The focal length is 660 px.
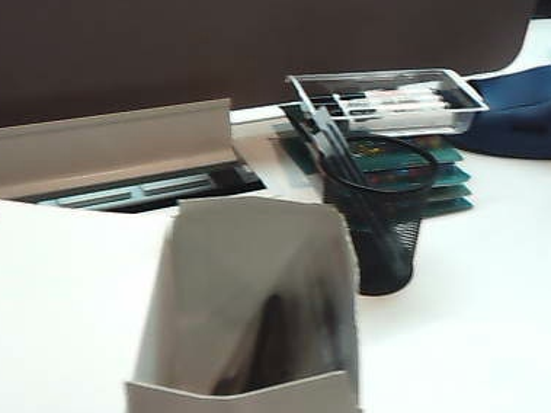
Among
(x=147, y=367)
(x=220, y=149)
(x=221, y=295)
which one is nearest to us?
(x=147, y=367)

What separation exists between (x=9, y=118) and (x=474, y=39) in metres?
0.546

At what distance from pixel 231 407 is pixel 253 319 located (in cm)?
14.7

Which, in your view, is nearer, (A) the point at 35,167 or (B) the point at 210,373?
(B) the point at 210,373

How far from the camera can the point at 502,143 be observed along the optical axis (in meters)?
0.716

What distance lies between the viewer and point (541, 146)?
71.1cm

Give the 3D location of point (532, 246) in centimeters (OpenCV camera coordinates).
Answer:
(22.7, 3.5, 58.7)

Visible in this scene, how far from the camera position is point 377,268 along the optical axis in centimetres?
51.4

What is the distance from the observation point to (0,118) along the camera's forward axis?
2.076 feet

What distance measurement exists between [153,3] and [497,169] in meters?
0.389

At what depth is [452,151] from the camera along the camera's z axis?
2.099ft

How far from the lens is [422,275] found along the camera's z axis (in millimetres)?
545

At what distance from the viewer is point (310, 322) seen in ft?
0.985

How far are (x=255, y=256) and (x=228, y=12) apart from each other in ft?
1.371

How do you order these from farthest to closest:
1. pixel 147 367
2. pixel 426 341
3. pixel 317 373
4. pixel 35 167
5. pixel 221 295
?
1. pixel 35 167
2. pixel 426 341
3. pixel 221 295
4. pixel 317 373
5. pixel 147 367

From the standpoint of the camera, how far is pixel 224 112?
0.689 meters

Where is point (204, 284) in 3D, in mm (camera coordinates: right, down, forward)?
(-35, 38, 324)

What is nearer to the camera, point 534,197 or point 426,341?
point 426,341

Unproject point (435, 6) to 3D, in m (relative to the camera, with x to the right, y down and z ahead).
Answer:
(0.184, -0.230, 0.768)

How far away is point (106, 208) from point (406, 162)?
280mm

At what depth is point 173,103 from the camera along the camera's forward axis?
0.699 metres

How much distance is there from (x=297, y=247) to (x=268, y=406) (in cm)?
12.0

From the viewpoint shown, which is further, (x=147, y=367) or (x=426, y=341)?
(x=426, y=341)
